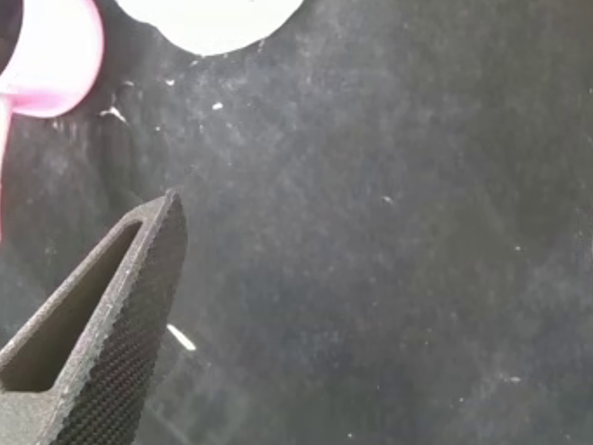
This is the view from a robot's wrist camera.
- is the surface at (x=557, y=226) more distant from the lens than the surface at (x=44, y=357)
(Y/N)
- Y
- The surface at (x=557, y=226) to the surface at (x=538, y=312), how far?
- 36 millimetres
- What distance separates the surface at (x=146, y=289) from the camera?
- 109 millimetres
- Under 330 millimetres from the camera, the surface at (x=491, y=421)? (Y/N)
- Y
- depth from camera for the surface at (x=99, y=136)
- 337 millimetres
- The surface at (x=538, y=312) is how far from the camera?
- 226 millimetres
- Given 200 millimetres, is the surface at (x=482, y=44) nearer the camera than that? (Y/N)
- N
